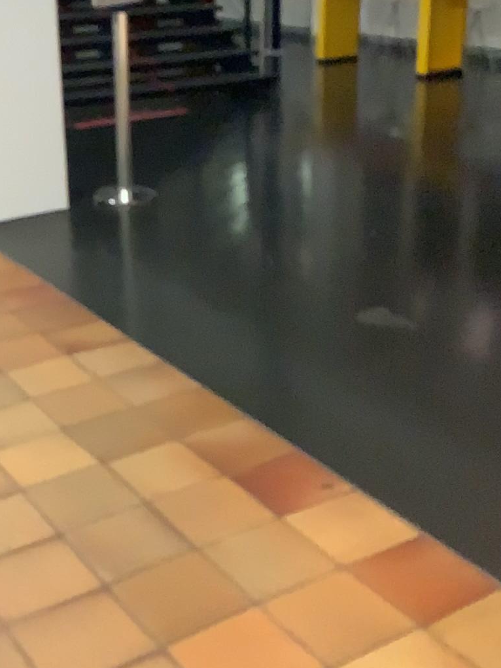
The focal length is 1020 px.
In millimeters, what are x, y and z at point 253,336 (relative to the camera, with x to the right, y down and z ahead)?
(9, 8, 3769)

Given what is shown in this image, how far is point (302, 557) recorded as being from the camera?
2.53 m

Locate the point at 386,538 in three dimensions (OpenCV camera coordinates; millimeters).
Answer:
(327, 493, 2610)

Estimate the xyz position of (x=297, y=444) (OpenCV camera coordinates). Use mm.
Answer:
(133, 316, 3038)

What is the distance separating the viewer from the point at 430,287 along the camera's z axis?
424cm

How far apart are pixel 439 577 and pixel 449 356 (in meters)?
1.27

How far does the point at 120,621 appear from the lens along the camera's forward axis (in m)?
2.29

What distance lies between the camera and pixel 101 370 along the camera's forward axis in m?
3.49

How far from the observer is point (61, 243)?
4.86 m

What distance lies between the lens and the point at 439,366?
354 cm

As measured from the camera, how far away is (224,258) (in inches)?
180

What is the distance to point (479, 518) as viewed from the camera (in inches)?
106

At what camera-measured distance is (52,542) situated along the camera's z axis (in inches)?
101
